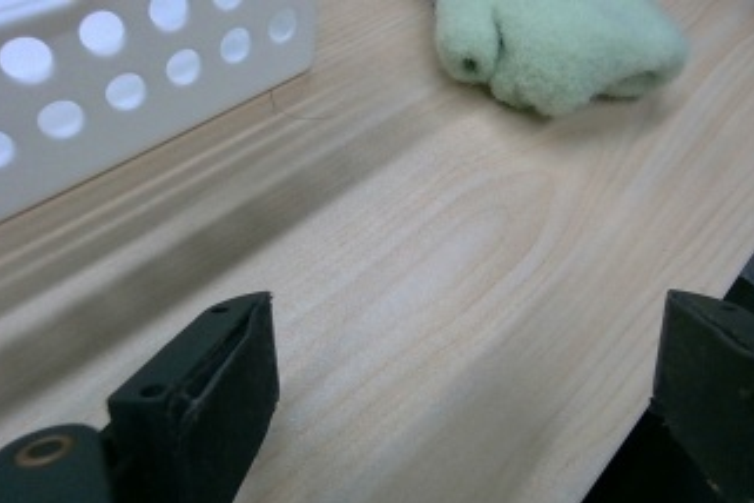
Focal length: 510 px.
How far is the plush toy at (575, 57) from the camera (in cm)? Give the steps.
True size ~ 7.9 cm
Endpoints: (440, 57), (684, 57)
Apparent size = 684 - 440 = 244 px
Depth = focal length * true size / apparent size = 510 * 7.9 / 244 = 16.5 cm
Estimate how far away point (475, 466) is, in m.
0.111
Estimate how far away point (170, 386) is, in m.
0.062
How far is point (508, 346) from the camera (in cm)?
12.7
